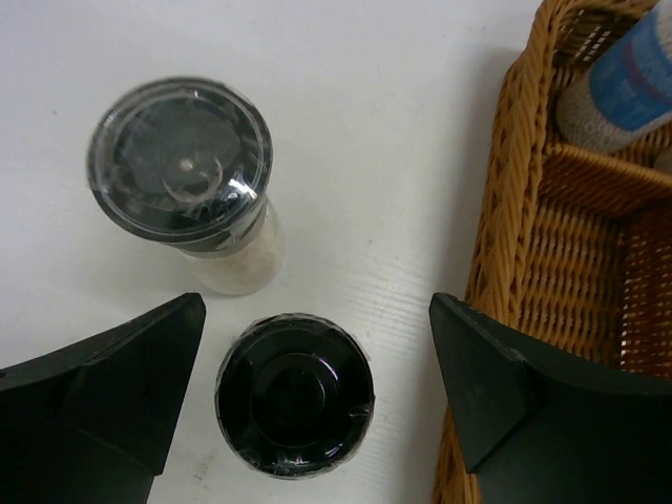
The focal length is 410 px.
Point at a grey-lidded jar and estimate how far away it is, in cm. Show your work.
Pixel: (181, 151)
Edges: (158, 241), (251, 105)
Size in pixels = sqrt((251 - 158)^2 + (241 - 105)^2) = 165 px
Actual size ≈ 5.8 cm
Depth = focal length * actual size / size in pixels = 410 * 5.8 / 165 = 14.4 cm
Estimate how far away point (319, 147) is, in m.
0.288
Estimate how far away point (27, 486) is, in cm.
6.9
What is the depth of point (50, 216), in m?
0.262
